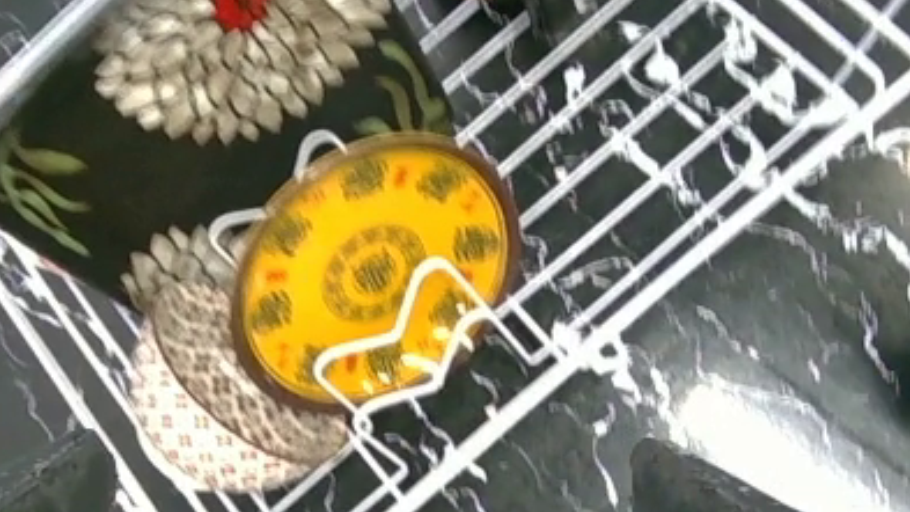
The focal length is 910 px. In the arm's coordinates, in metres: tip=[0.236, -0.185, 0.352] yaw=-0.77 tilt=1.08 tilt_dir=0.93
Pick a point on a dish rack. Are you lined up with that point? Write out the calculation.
Dish rack: at (816, 17)
Going straight down, the gripper lands at: (537, 491)
Offset right in the image ≈ 0.156 m
Offset up in the image ≈ 0.250 m
Image right, in the arm's axes = (cos(yaw), sin(yaw)) = (cos(-0.77), sin(-0.77)) = (0.718, -0.696)
Image up, in the arm's axes = (-sin(yaw), cos(yaw)) = (0.696, 0.718)
Move = offset right * image right + offset up * image up = 0.156 * (0.718, -0.696) + 0.250 * (0.696, 0.718) = (0.286, 0.071) m
New position = tip + move = (0.236, -0.185) + (0.286, 0.071) = (0.522, -0.114) m
Length of the move = sqrt(0.286^2 + 0.071^2) = 0.295 m
Lined up (within 0.02 m)? 0.295 >= 0.02, so no
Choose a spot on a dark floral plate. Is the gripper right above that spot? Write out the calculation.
Dark floral plate: at (260, 40)
Going straight down, the gripper lands at: (537, 491)
Offset right in the image ≈ -0.109 m
Offset up in the image ≈ 0.197 m
Image right, in the arm's axes = (cos(yaw), sin(yaw)) = (cos(-0.77), sin(-0.77)) = (0.718, -0.696)
Image up, in the arm's axes = (-sin(yaw), cos(yaw)) = (0.696, 0.718)
Move = offset right * image right + offset up * image up = -0.109 * (0.718, -0.696) + 0.197 * (0.696, 0.718) = (0.059, 0.217) m
New position = tip + move = (0.236, -0.185) + (0.059, 0.217) = (0.295, 0.032) m
Length of the move = sqrt(0.059^2 + 0.217^2) = 0.225 m
Lined up (within 0.02 m)? 0.225 >= 0.02, so no
